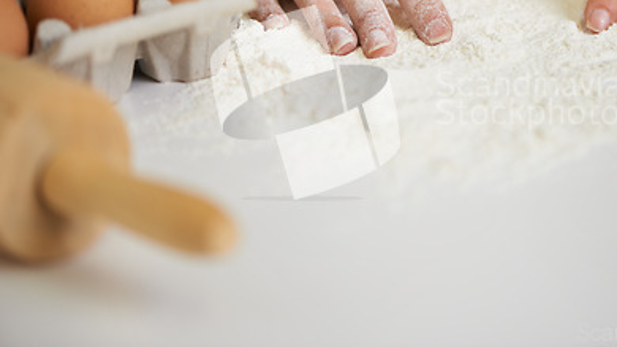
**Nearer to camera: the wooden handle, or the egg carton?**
The wooden handle

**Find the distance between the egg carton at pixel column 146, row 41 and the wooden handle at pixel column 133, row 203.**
Approximately 141mm

